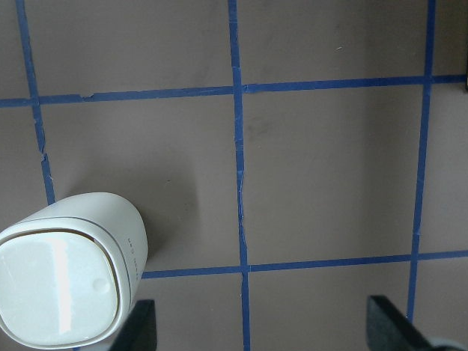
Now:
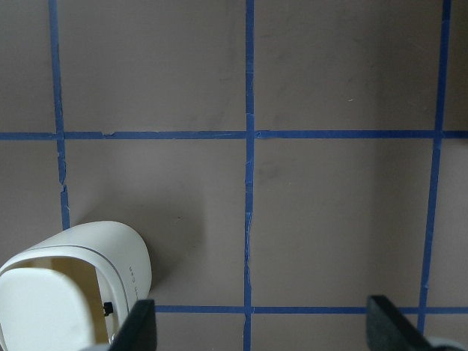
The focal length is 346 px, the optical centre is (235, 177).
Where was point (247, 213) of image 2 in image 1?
[238, 172]
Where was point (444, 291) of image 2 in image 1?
[435, 237]
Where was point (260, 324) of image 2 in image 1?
[257, 282]
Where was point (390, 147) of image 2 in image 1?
[380, 96]
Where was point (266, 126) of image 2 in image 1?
[253, 79]
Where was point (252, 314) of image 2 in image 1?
[249, 273]
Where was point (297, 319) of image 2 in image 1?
[294, 275]
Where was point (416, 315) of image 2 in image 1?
[409, 262]
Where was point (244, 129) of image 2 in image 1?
[231, 83]
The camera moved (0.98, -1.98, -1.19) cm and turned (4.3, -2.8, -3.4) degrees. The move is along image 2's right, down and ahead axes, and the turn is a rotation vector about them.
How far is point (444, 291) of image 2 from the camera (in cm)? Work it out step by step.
Match in image 1: (435, 237)
Lens distortion: small
With the camera's turn undone = (435, 237) rotated by (-4.3, 2.8, 3.4) degrees = (457, 279)
Parallax in x = 457 − 444 = 13 px
Pixels from centre = 457 − 235 = 222 px
Depth = (focal length × move right − pixels from centre × move ahead) / parallax = (346 × 0.98 − 222 × (-1.19)) / 13 = (339.08 − (-264.18)) / 13 = 603.26 / 13 = 46.4 cm
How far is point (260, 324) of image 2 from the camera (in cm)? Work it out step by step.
Match in image 1: (257, 282)
Lens distortion: small
With the camera's turn undone = (257, 282) rotated by (-4.3, 2.8, 3.4) degrees = (268, 313)
Parallax in y = 313 − 324 = -11 px
Pixels from centre = 313 − 177 = 136 px
Depth = (focal length × move down − pixels from centre × move ahead) / parallax = (346 × (-1.98) − 136 × (-1.19)) / (-11) = (-685.08 − (-161.84)) / (-11) = -523.24 / (-11) = 47.6 cm
